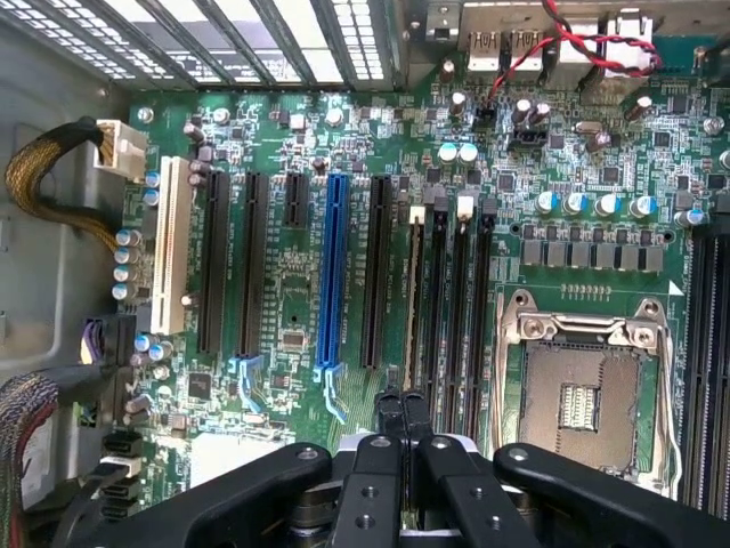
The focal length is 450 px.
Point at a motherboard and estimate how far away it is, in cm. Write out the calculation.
Position in the image: (331, 250)
Endpoints: (116, 284), (691, 276)
Size in pixels = sqrt((691 - 116)^2 + (284 - 276)^2) = 575 px
Physical size ≈ 27.1 cm
Distance = focal length * physical size / size in pixels = 450 * 27.1 / 575 = 21.2 cm
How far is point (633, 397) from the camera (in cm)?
19.7
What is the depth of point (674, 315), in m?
0.197
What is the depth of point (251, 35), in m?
0.175
